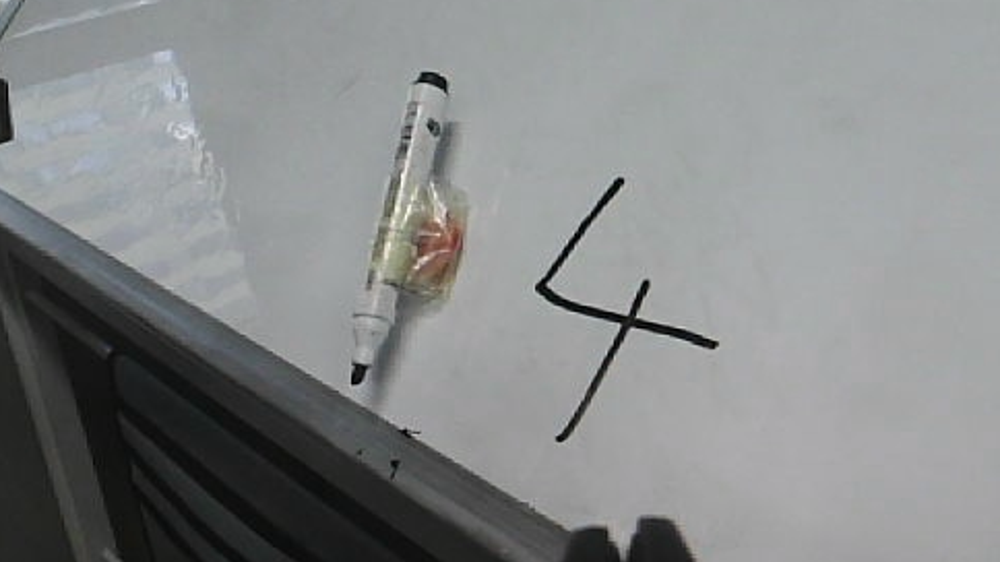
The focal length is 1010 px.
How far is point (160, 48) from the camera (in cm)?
61.1
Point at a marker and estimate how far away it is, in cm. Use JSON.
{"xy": [401, 213], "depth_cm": 39.3}
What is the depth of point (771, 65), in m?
0.349
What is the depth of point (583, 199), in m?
0.375
